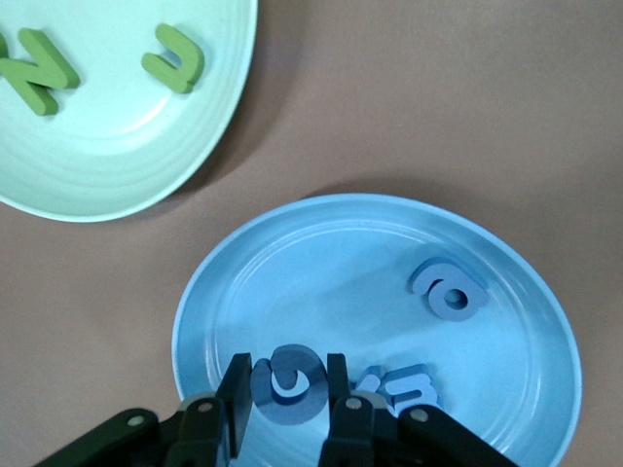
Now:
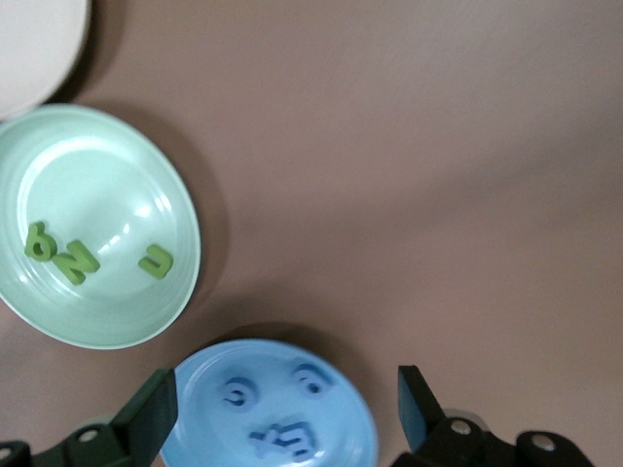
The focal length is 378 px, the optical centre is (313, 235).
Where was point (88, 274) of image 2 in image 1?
[61, 96]
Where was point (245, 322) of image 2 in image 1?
[331, 181]
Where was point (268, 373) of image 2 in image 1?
[369, 273]
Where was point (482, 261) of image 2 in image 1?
out of view
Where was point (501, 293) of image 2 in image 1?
out of view
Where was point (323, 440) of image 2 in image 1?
[456, 393]
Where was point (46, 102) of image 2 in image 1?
out of view
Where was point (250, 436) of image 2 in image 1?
hidden
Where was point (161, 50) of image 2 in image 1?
out of view
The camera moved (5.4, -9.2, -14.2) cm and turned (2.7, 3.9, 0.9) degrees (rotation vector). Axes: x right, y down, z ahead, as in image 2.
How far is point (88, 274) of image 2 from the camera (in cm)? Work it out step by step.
Match in image 1: (61, 96)
Lens distortion: small
Without the rotation = (61, 96) rotated by (-2.7, -3.9, -0.9) degrees = (24, 114)
Shift in y = 114 − 274 = -160 px
Pixels from centre = 114 − 235 = -121 px
Depth = (focal length × move down − pixels from centre × move ahead) / shift = (378 × (-9.2) − (-121) × (-14.2)) / (-160) = (-3477.6 − 1718.2) / (-160) = -5195.8 / (-160) = 32.5 cm
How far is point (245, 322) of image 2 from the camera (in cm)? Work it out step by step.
Match in image 1: (331, 181)
Lens distortion: small
Without the rotation = (331, 181) rotated by (-2.7, -3.9, -0.9) degrees = (305, 199)
Shift in y = 199 − 322 = -123 px
Pixels from centre = 199 − 235 = -36 px
Depth = (focal length × move down − pixels from centre × move ahead) / shift = (378 × (-9.2) − (-36) × (-14.2)) / (-123) = (-3477.6 − 511.2) / (-123) = -3988.8 / (-123) = 32.4 cm
